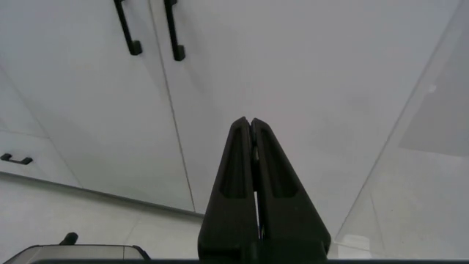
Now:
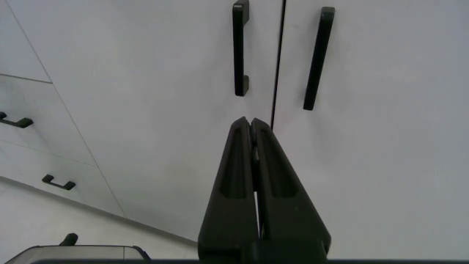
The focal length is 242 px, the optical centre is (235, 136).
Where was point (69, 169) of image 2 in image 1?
[25, 145]
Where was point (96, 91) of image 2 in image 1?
[33, 64]
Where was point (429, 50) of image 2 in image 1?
[231, 12]
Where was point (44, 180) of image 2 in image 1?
[2, 158]
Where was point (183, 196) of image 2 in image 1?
[119, 154]
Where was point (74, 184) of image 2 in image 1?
[31, 159]
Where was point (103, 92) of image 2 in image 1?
[39, 64]
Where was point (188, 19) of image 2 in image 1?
out of view
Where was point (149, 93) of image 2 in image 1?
[73, 61]
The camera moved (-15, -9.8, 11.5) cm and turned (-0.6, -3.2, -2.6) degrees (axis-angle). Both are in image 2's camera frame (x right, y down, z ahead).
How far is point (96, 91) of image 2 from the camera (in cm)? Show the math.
In image 1: (33, 64)
Lens distortion: too large to triangulate
Depth by eye: about 38.7 cm
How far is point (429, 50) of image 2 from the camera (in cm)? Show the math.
In image 1: (231, 12)
Lens distortion: small
Corrected for the turn = (231, 12) rotated by (0.6, 3.2, 2.6) degrees = (250, 9)
Disparity in x = 250 - 429 = -179 px
Pixels from centre = 250 - 235 = 15 px
Depth = (focal length * move right - pixels from centre * move ahead) / disparity = (242 * (-15) - 15 * 11.5) / (-179) = (-3630 - 172.5) / (-179) = -3802.5 / (-179) = 21.2 cm
